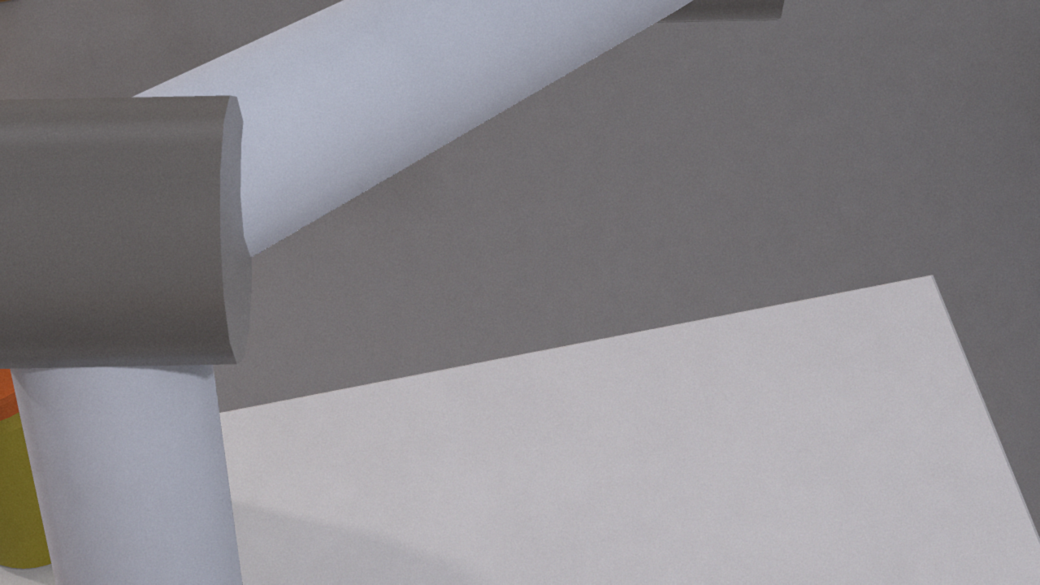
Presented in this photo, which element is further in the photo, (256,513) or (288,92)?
(256,513)

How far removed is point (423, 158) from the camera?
2.317 m

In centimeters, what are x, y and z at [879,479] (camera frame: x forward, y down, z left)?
(122.3, 9.6, -18.4)

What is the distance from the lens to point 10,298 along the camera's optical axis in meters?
0.564

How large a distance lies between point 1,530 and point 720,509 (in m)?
0.358

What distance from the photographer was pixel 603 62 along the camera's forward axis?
7.830 feet

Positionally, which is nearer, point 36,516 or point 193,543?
point 193,543

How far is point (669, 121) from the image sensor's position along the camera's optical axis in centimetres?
234.1

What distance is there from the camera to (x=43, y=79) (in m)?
2.381

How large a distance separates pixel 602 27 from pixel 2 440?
45.2 cm

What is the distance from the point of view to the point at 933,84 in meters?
2.365

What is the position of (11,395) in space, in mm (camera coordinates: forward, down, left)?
(1082, 47, 230)

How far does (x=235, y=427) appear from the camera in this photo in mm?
1245

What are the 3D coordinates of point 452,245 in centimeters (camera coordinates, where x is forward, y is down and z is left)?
(225.5, -4.4, 6.4)

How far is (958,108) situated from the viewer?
234.7cm

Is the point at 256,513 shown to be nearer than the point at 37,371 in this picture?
No

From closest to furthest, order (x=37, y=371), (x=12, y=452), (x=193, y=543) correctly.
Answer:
(x=37, y=371) < (x=193, y=543) < (x=12, y=452)

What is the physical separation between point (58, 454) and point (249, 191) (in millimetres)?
84

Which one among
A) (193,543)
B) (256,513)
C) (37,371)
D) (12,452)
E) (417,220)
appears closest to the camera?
(37,371)

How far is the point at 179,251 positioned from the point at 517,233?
1704 mm

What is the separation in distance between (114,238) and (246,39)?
6.148ft

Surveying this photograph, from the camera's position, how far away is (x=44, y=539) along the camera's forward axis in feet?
3.849

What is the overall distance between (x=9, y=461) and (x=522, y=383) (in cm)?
28.3
